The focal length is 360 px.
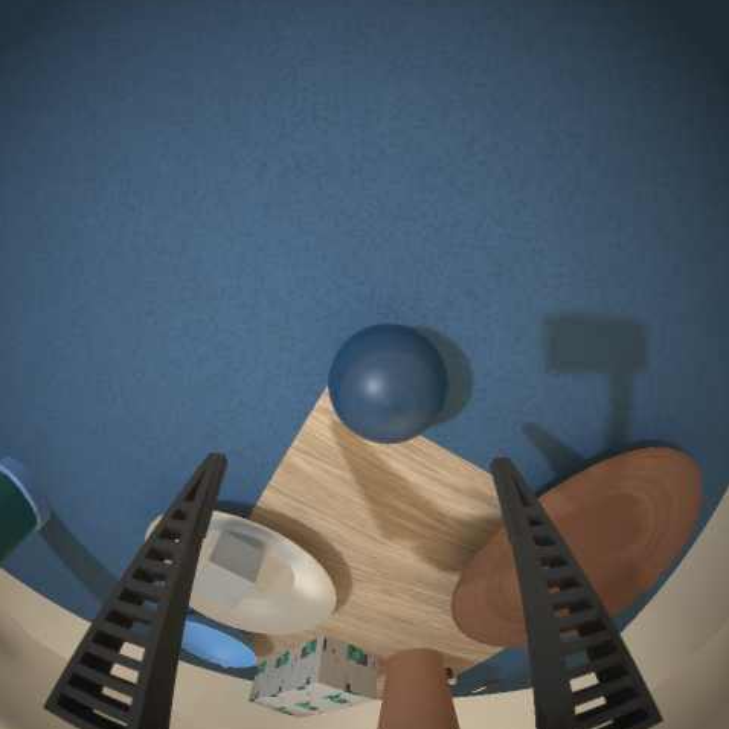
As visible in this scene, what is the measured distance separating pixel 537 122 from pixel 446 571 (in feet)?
1.035

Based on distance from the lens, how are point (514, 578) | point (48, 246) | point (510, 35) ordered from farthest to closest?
point (514, 578) > point (48, 246) > point (510, 35)

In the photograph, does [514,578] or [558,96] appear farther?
[514,578]

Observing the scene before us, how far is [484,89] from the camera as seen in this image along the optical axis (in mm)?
145

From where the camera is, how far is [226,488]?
0.227 metres

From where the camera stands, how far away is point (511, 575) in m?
0.244

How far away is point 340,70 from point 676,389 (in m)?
0.301

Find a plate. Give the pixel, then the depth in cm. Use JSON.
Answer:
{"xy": [278, 587], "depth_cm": 25.5}

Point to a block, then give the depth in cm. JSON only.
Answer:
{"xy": [229, 571], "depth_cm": 20.8}

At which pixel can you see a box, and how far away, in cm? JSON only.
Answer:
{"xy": [316, 679], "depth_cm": 23.4}

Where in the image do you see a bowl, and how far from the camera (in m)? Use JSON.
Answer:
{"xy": [217, 642], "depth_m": 0.301}

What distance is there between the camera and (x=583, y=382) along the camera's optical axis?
194 mm

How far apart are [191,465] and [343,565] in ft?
0.456

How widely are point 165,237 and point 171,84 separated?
99 mm

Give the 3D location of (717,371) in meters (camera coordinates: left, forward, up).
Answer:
(-0.284, 0.186, 0.001)

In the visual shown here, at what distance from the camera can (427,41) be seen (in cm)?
13.7

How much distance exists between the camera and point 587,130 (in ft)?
0.482

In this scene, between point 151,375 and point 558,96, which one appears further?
point 151,375

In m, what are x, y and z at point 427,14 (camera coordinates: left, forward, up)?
(-0.038, 0.130, 0.198)

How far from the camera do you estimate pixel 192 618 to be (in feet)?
0.858

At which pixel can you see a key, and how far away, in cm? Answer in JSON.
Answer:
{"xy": [490, 684], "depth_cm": 32.9}

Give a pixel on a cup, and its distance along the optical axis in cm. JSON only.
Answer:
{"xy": [417, 705], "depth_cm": 22.0}

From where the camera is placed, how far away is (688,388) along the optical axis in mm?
192
